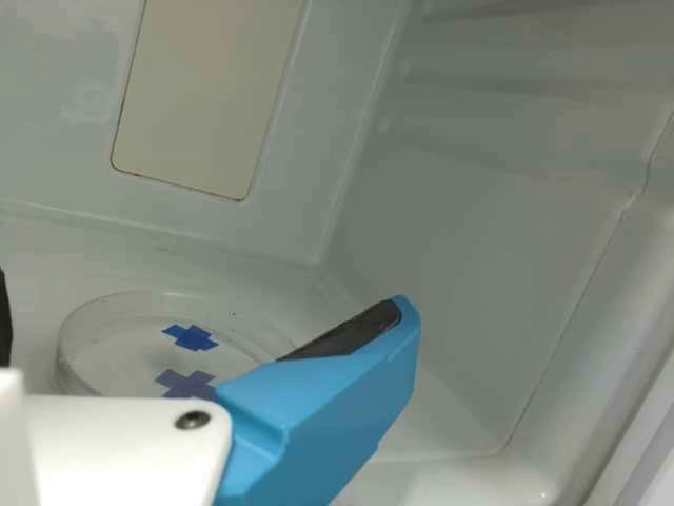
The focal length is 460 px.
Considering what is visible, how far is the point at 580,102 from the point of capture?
0.219 metres

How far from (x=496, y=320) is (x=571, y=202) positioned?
0.220ft

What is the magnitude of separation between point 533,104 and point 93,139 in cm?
28.9

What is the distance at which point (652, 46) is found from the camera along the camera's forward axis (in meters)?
0.194

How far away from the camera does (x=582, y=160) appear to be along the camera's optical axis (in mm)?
211

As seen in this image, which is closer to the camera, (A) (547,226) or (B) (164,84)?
(A) (547,226)

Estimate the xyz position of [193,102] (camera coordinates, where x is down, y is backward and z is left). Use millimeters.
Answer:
(-114, -351, 112)

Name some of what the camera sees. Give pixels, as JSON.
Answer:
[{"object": "clear round petri dish", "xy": [110, 350]}]

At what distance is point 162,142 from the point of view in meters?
0.347

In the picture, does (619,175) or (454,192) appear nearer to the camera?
(619,175)

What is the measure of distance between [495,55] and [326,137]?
0.514 feet

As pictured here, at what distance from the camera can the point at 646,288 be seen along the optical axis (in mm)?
175

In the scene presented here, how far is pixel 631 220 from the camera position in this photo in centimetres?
18.6

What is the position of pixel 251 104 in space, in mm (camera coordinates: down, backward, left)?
(-118, -368, 72)

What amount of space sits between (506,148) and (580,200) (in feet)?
0.191

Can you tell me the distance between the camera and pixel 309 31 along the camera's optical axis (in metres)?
0.361

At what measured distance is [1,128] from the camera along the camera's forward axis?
30.9 centimetres
